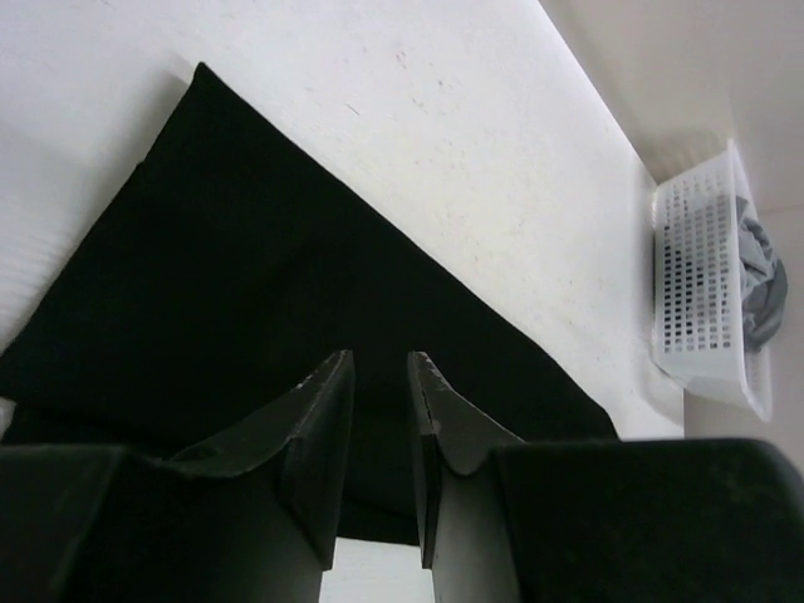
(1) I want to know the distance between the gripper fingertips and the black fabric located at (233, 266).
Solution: 10.3 centimeters
